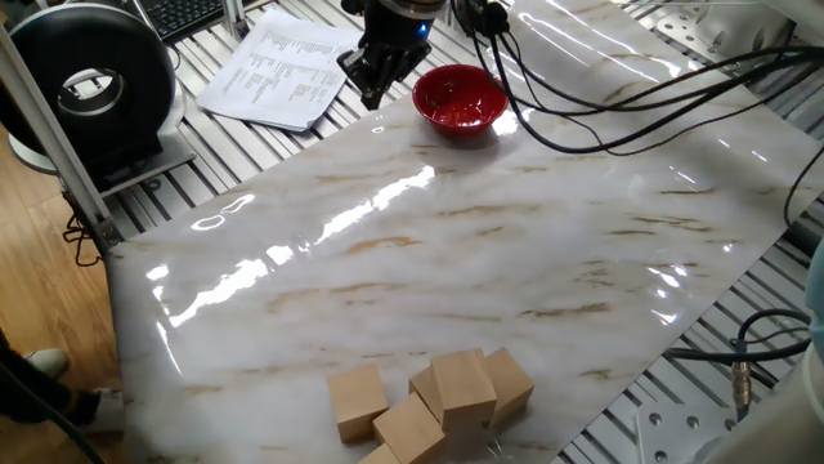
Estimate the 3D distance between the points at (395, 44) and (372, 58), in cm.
4.1
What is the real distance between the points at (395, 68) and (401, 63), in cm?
0.9
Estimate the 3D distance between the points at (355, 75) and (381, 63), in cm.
3.3
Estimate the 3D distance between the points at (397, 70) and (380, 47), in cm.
5.3
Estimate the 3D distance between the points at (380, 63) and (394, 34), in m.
0.058
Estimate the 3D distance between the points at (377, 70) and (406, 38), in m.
0.069
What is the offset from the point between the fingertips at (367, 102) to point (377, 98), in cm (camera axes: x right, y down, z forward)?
1.4, -0.1, -1.6
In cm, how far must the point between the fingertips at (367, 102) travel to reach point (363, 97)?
2.2
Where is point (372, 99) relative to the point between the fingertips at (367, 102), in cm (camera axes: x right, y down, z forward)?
0.8, 0.1, -2.1
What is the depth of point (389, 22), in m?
0.618
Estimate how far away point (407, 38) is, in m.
0.633
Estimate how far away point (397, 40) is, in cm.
63.4
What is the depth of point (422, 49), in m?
0.716
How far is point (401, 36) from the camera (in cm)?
63.0
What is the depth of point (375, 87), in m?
0.719
